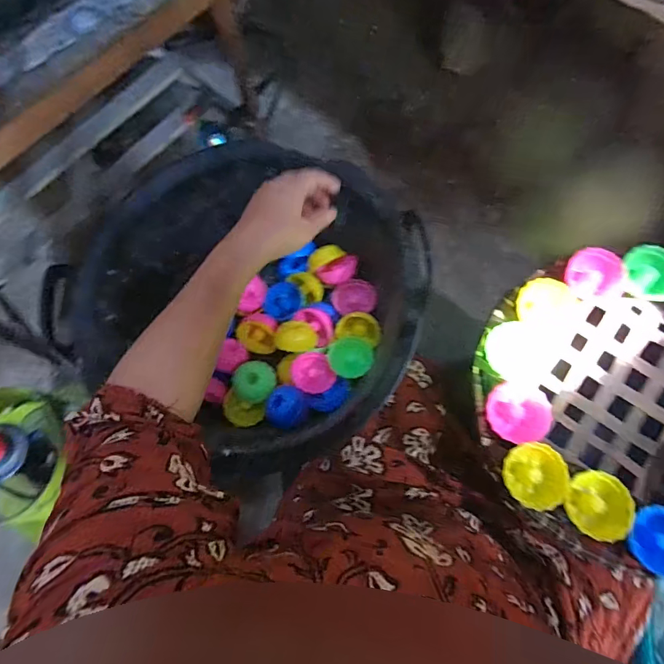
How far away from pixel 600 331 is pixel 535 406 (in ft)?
0.42

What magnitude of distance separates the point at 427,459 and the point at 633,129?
0.85 metres

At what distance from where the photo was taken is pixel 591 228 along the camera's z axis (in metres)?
0.98

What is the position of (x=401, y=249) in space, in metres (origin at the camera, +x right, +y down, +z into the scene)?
(0.086, -0.099, 0.518)

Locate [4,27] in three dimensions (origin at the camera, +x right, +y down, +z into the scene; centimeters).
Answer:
(-39.7, -36.7, 55.0)

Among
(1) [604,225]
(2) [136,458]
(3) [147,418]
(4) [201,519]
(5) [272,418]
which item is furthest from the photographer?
(1) [604,225]

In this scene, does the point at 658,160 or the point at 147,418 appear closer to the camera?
the point at 147,418

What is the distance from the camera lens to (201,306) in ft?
1.18

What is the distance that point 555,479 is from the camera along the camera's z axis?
38.9 centimetres

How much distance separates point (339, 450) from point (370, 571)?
0.949 ft

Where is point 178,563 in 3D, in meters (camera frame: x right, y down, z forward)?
(-0.084, 0.127, 0.223)

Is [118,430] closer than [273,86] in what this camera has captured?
Yes

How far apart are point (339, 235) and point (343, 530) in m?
0.43

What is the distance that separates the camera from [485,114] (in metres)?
1.00

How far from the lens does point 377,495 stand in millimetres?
502

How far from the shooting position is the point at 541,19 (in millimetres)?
882

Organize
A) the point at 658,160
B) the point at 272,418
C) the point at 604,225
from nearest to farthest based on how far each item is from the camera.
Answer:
1. the point at 272,418
2. the point at 658,160
3. the point at 604,225

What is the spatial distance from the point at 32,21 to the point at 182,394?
545mm

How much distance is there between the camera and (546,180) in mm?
1003

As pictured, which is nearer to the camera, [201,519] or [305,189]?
[201,519]

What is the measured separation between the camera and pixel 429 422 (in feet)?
1.90

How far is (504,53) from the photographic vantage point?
0.93 metres

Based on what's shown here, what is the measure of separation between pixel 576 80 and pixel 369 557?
3.465ft
